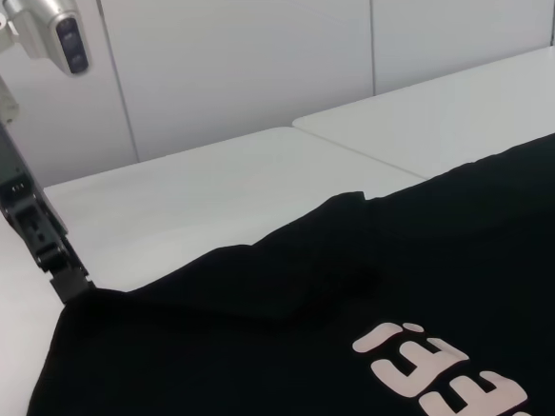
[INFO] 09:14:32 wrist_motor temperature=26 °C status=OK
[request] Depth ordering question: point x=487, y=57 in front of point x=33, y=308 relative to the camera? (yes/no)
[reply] no
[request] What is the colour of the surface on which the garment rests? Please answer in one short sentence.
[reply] The surface is white.
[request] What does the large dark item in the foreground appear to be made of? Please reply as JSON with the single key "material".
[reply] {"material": "fabric"}
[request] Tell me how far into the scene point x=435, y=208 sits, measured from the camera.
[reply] Estimated at 20.4 inches.
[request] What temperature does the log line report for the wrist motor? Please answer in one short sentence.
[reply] The reported wrist motor temperature is 26 °C.
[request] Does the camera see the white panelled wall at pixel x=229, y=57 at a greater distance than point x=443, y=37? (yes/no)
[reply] no
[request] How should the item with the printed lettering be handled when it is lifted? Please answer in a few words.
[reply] Grip an edge and lift gently.
